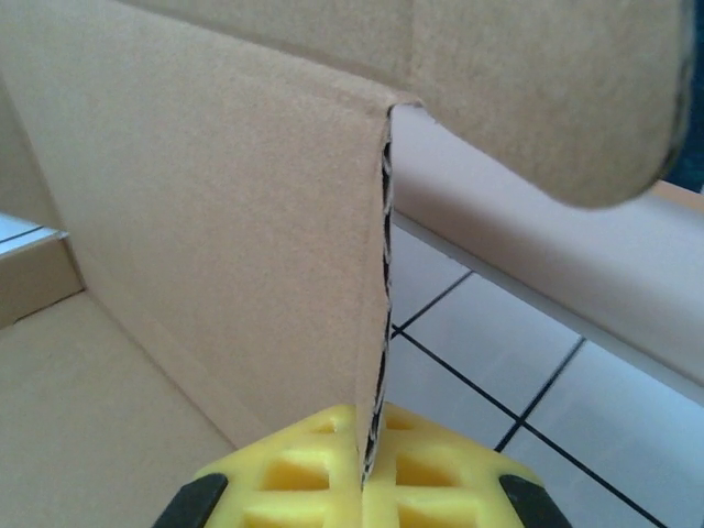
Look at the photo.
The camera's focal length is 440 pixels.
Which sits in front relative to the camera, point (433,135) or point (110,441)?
Between point (433,135) and point (110,441), the one more in the foreground is point (110,441).
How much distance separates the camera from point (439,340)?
The picture puts point (439,340) at a depth of 12.4 inches.
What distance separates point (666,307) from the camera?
The distance between the lens and point (666,307) is 12.0 inches.
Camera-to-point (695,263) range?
Along the camera's viewing axis, point (695,263) is 11.1 inches out.
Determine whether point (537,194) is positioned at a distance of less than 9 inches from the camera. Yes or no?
No.
